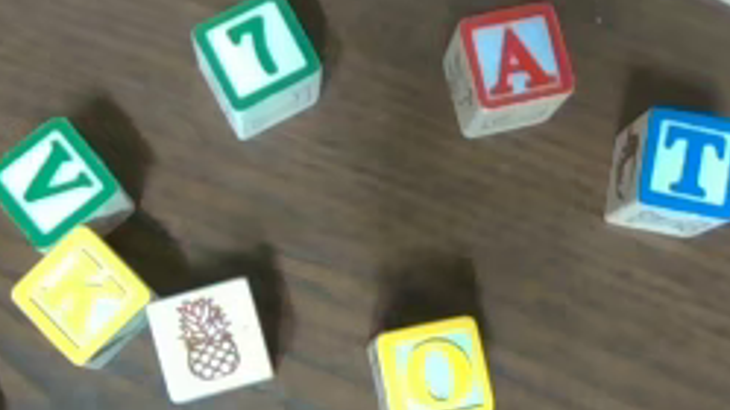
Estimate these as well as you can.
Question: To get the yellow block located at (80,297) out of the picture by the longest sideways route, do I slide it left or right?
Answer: Right

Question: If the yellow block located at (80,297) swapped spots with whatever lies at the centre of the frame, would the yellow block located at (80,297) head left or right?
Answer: Right

